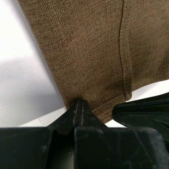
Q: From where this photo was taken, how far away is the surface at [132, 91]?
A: about 6.9 in
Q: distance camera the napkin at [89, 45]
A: about 4.8 in
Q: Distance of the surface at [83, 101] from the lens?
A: about 5.3 in
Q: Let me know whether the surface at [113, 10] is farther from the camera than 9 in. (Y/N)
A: N
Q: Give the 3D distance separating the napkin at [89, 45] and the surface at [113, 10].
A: about 1.3 in
